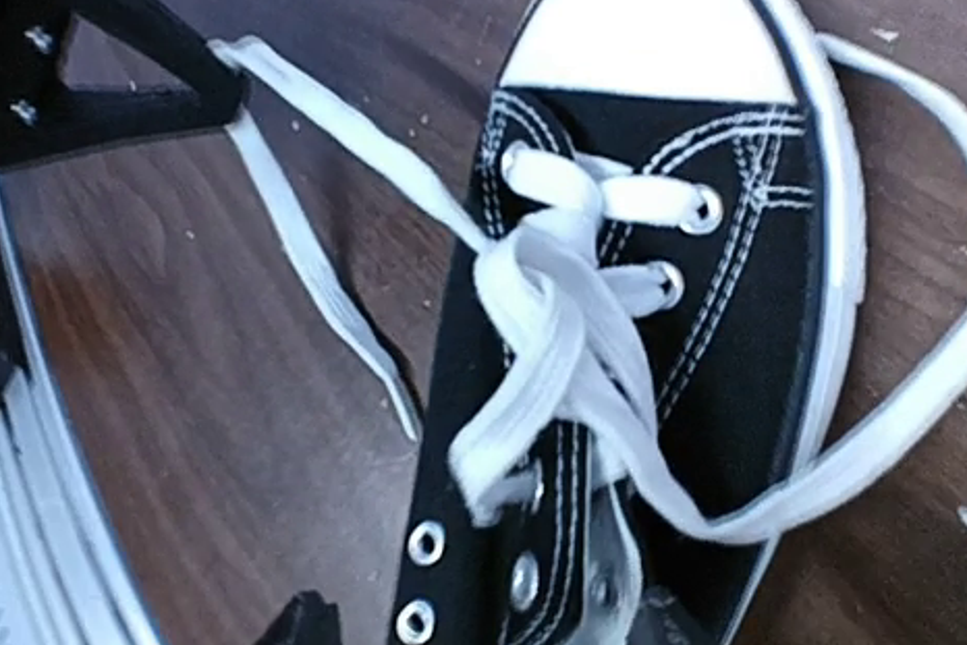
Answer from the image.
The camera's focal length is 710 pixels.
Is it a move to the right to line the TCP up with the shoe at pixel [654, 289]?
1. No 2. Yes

2

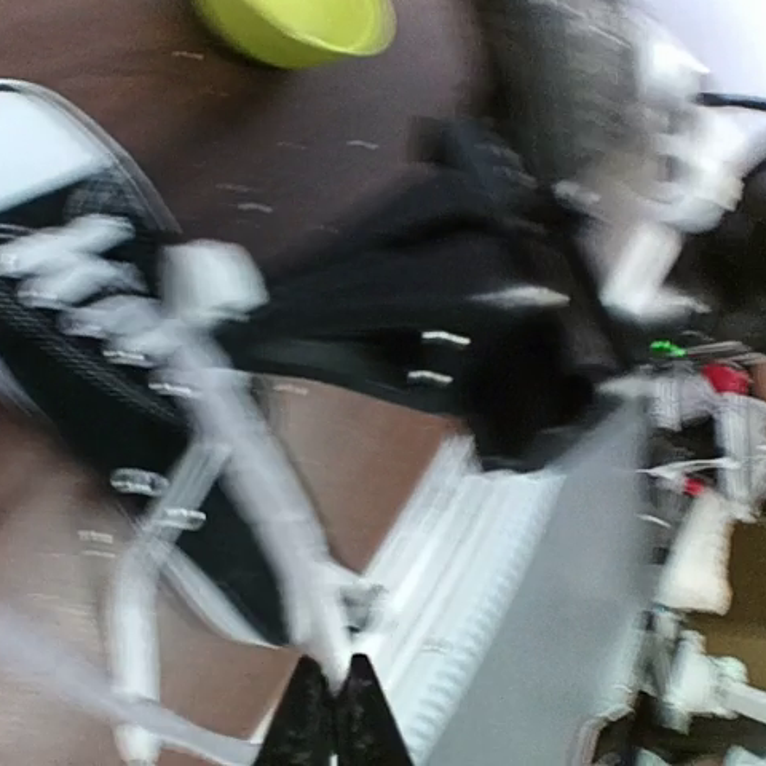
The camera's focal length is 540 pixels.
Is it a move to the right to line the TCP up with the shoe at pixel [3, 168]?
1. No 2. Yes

1

